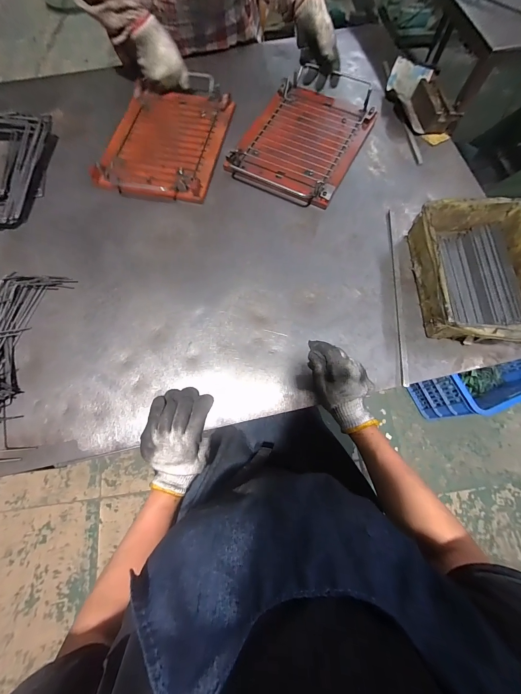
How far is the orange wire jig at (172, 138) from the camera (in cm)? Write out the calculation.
Edges: (197, 73), (155, 199)
Real span: about 29.7 cm
Span in pixels = sqrt((197 - 155)^2 + (199 - 73)^2) = 133 px
Focal length: about 280 px
Distance = focal length * real span / span in pixels = 280 * 29.7 / 133 = 62.5 cm
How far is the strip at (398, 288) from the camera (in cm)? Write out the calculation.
Edges: (390, 210), (405, 388)
Real span: about 33.3 cm
Span in pixels = sqrt((405 - 390)^2 + (388 - 210)^2) = 179 px
Distance = focal length * real span / span in pixels = 280 * 33.3 / 179 = 52.1 cm
